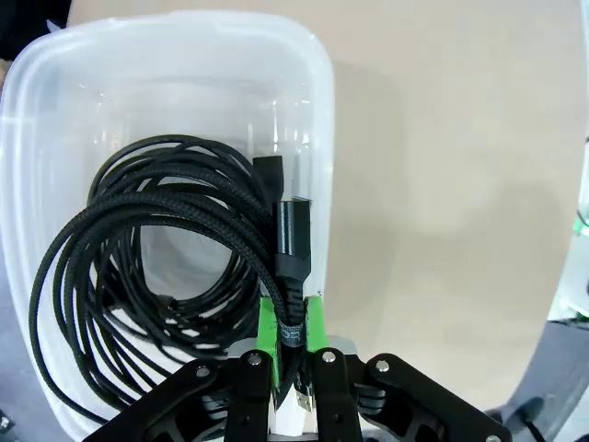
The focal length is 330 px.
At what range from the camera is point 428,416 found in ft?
0.26

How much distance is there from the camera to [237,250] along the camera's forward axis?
136 mm

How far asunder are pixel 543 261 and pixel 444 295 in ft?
0.50

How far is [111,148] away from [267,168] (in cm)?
13.8

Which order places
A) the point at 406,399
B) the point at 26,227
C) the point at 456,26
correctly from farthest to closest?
the point at 456,26, the point at 26,227, the point at 406,399

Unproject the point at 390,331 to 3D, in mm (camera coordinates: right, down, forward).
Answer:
(102, 111, 332)

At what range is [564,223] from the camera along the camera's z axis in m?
0.32

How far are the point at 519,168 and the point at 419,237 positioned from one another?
0.463 ft

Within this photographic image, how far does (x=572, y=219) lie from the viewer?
31.9cm

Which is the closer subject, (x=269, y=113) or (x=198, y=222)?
(x=198, y=222)

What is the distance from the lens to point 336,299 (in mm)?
317

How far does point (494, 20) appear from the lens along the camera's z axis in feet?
0.84

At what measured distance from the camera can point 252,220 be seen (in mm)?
154

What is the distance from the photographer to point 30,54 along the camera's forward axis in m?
0.14

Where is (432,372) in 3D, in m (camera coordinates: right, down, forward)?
(0.167, 0.177, 0.354)

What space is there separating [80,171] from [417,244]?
0.32 metres

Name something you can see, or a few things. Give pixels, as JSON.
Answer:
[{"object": "black cable", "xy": [291, 249]}]
